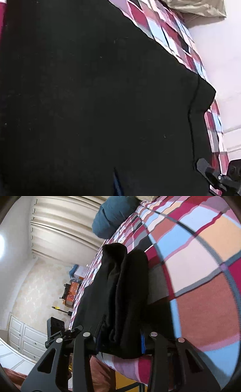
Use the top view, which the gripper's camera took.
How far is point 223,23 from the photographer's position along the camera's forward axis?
0.785 m

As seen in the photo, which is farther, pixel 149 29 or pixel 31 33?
pixel 149 29

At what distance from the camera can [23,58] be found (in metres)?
0.108

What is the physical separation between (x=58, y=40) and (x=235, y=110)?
0.747 metres

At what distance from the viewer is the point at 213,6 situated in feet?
2.495

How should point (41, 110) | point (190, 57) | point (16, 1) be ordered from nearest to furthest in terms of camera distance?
point (41, 110), point (16, 1), point (190, 57)

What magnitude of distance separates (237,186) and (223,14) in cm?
75.0

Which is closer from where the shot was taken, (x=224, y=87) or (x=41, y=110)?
(x=41, y=110)

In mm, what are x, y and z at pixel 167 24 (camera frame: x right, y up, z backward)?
(146, 215, -602)

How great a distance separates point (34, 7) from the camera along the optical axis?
12.2cm

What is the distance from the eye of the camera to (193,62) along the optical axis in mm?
669

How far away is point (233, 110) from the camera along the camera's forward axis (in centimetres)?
70.8

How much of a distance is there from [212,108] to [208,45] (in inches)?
12.28

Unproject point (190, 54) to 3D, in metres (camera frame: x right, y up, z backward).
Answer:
(0.232, 0.141, -0.670)

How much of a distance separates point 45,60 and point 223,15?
2.874ft

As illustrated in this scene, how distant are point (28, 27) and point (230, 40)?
0.837 m

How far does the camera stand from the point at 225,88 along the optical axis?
0.741 metres

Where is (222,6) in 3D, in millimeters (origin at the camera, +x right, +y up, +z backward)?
(438, 370, -758)

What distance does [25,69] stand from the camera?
4.16 inches

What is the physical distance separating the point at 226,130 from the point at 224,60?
26.0cm

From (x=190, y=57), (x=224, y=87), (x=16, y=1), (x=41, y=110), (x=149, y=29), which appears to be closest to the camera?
(x=41, y=110)

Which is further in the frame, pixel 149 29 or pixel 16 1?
pixel 149 29

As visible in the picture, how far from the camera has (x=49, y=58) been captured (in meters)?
0.111
